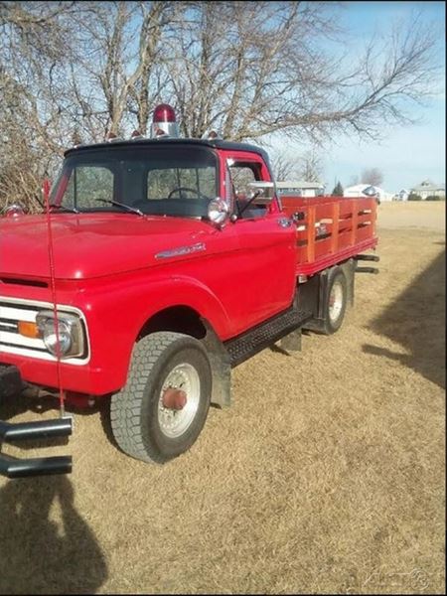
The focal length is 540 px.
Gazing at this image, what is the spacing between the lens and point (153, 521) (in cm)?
294

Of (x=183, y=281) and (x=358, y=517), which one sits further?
(x=183, y=281)

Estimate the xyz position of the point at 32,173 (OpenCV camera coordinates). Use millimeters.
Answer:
(-2834, -1847, 8039)

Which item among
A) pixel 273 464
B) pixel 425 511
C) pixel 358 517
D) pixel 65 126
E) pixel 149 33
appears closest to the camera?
pixel 425 511

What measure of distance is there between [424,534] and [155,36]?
741 centimetres

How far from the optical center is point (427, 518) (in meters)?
2.21

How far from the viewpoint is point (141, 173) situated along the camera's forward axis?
4.34 metres

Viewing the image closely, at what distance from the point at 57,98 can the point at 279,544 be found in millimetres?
8032

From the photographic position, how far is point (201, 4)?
11.9 ft

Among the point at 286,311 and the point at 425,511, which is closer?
the point at 425,511

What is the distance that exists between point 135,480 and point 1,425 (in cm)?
89

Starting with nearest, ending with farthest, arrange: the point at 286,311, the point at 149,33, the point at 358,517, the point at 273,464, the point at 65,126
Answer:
the point at 358,517 → the point at 273,464 → the point at 286,311 → the point at 149,33 → the point at 65,126

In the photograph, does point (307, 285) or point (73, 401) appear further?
point (307, 285)

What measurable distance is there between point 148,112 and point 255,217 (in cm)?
642

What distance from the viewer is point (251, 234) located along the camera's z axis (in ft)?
14.5

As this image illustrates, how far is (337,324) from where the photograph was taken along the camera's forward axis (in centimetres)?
680

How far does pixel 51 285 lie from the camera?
297cm

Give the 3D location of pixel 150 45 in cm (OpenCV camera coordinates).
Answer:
(-110, -381, 817)

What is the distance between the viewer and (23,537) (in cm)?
281

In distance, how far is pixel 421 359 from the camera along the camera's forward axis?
6.93 ft

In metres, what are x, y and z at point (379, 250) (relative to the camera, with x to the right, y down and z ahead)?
(3.85, -1.16, 13.34)

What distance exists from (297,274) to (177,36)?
4497 mm

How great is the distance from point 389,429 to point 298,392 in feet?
3.56
